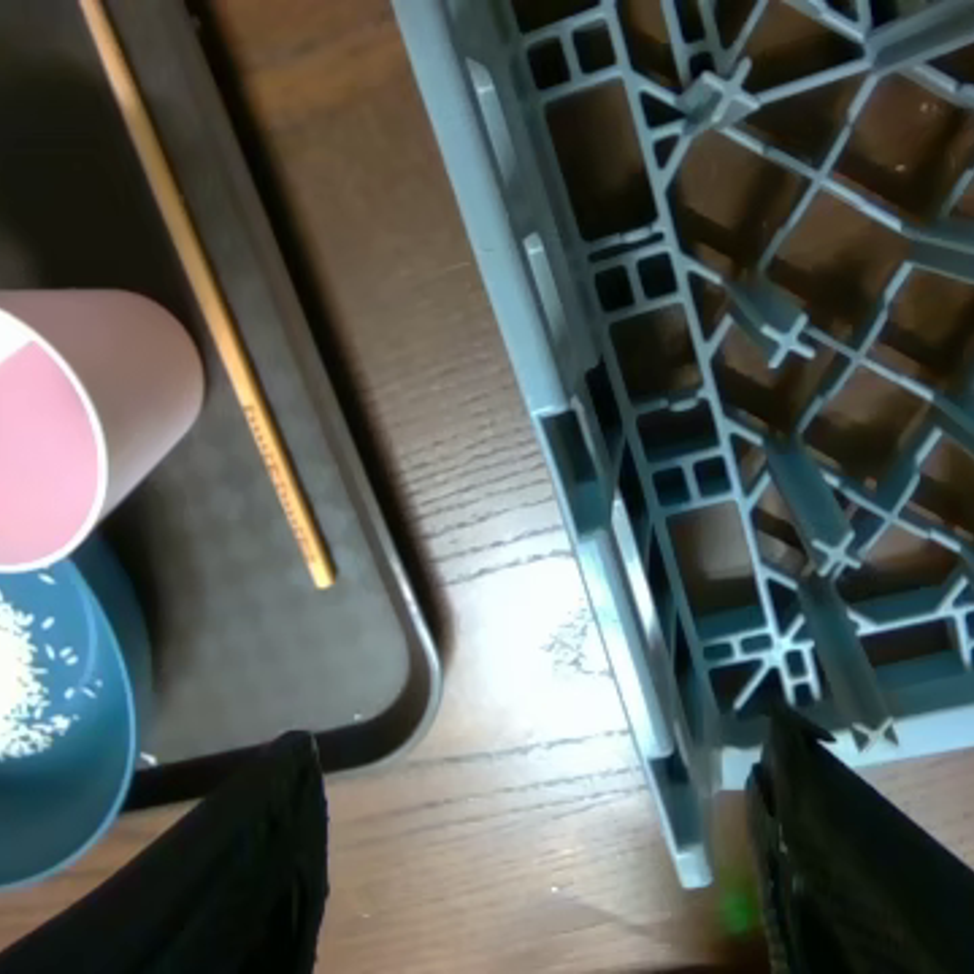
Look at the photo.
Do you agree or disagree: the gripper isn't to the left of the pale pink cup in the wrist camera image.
agree
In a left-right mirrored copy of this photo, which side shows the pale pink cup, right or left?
right
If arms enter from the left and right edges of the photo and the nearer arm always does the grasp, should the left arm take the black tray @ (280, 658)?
yes
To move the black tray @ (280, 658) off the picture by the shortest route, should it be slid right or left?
left
